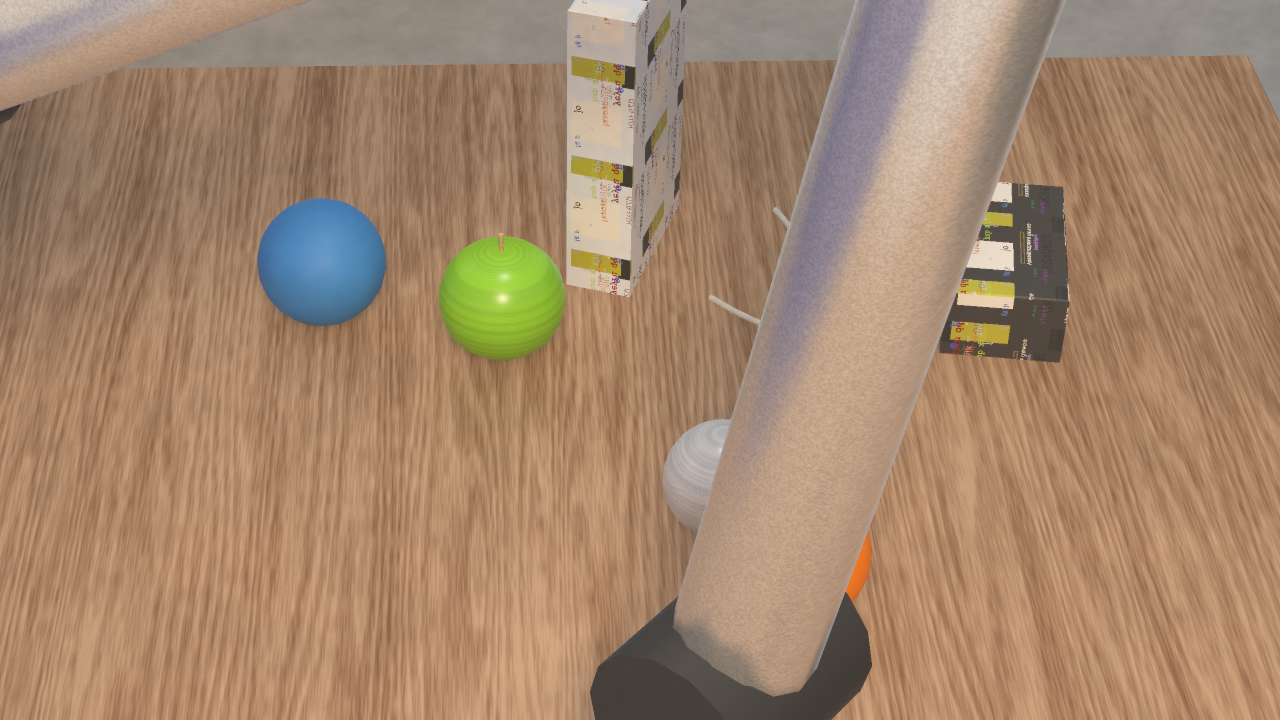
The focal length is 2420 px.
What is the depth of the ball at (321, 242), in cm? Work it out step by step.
Actual span: about 6.5 cm
Edges: (321, 198), (321, 325)
Apparent span = 325 - 198 = 127 px
Distance from the camera = focal length * actual span / apparent span = 2420 * 6.5 / 127 = 123.9 cm
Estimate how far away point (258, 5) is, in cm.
70.4
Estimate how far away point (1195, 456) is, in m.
1.207
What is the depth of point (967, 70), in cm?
67.7
